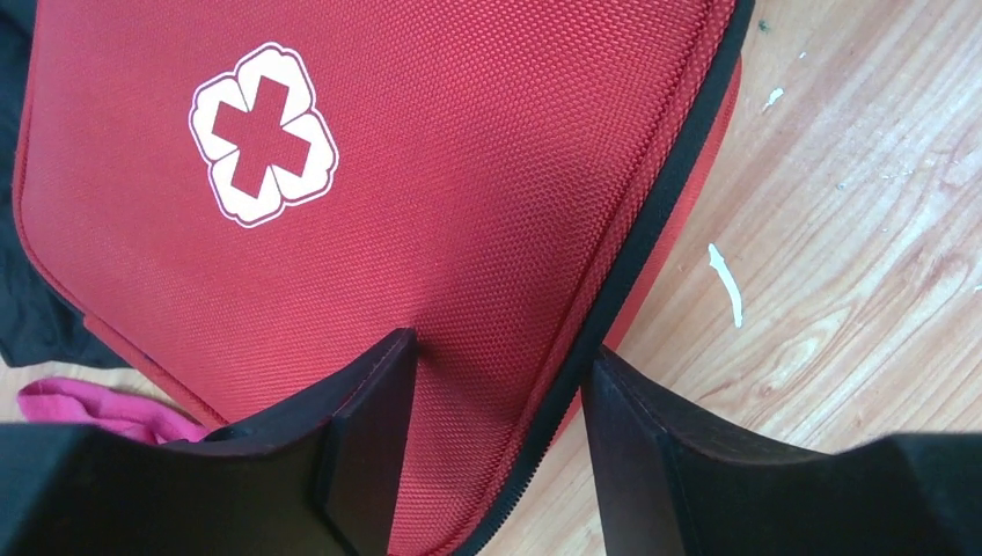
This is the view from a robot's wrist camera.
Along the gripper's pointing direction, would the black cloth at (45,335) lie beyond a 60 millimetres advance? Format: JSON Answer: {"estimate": true}
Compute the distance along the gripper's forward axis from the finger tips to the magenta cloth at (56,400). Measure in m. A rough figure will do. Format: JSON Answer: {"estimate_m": 0.09}
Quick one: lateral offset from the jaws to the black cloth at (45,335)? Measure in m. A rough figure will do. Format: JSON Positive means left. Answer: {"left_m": 0.34}
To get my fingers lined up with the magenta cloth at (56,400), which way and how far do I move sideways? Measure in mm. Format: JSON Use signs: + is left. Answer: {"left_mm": 352}
